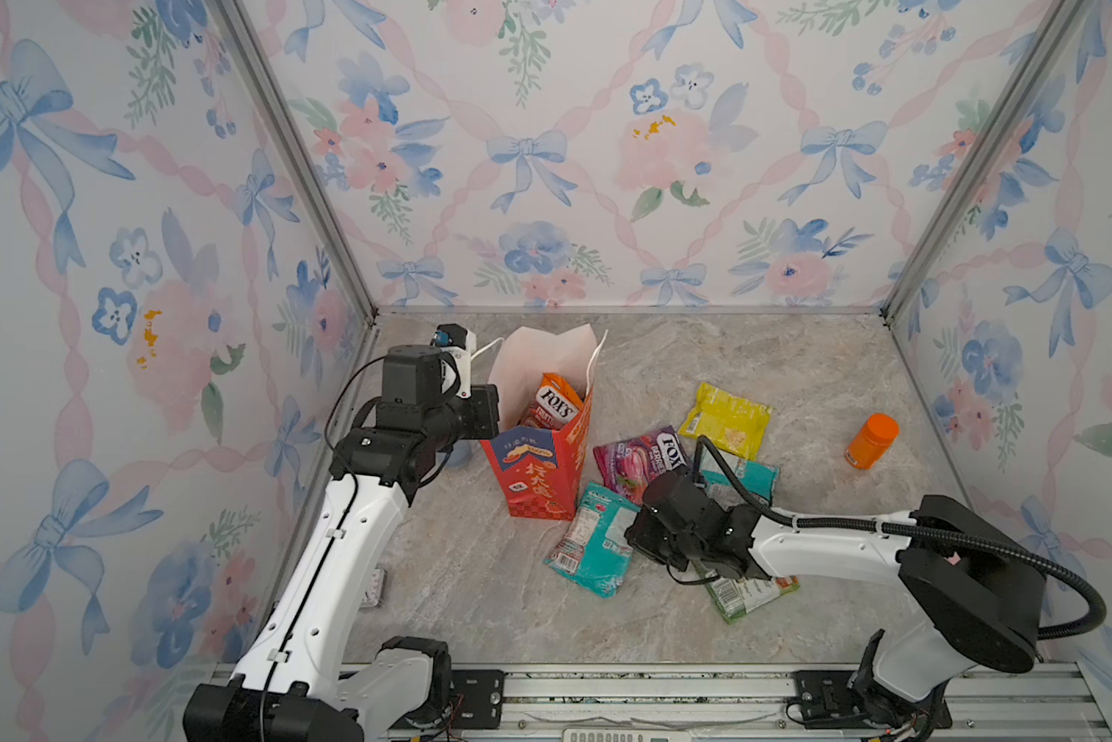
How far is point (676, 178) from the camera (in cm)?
102.6
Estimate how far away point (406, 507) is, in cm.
53.5
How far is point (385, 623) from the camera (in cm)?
82.1
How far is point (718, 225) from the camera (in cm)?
110.8
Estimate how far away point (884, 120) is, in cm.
94.1
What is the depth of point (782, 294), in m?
1.25
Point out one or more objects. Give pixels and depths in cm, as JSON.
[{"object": "small square clock", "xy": [371, 597], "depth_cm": 81.6}, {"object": "orange plastic bottle", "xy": [877, 433], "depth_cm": 91.5}]
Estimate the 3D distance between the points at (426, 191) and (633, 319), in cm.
49.9
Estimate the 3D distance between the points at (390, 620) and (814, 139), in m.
1.05
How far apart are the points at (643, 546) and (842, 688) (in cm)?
33.5
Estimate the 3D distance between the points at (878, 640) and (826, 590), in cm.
18.1
